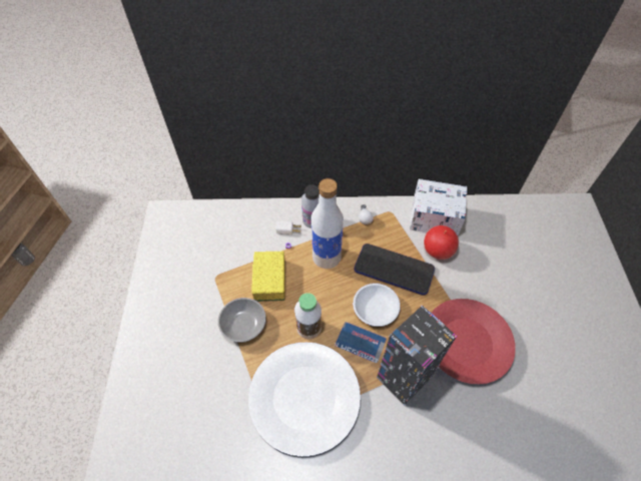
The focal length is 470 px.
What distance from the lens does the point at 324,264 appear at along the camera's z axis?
3.173 ft

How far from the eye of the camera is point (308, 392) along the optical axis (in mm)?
837

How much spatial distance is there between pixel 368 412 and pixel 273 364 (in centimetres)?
18.7

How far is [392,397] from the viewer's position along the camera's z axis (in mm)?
838

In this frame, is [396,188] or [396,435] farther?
[396,188]

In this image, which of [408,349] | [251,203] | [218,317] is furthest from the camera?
[251,203]

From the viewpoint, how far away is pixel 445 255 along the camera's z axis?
37.60 inches

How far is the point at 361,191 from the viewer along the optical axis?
4.926 ft

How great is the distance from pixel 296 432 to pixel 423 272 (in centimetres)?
39.9

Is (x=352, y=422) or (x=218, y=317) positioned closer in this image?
(x=352, y=422)

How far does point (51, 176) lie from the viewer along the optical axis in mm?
2266

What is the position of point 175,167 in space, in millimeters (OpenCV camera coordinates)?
(-705, -354, 2296)

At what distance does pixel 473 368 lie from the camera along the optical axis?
2.817 ft

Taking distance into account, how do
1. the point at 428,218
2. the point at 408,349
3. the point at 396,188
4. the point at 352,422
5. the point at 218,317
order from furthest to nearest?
the point at 396,188
the point at 428,218
the point at 218,317
the point at 352,422
the point at 408,349

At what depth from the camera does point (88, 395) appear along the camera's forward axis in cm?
169.2

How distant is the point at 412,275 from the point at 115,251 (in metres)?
1.512

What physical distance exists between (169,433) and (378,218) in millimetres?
594

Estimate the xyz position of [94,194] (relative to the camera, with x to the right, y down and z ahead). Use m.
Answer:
(-1.056, -0.213, 2.204)

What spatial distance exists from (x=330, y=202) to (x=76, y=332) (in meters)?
1.451

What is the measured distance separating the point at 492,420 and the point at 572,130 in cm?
209.3

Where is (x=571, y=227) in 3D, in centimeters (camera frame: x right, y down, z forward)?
(55.4, -2.8, 104.0)

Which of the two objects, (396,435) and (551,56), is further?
(551,56)

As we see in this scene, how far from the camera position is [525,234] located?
3.379 feet
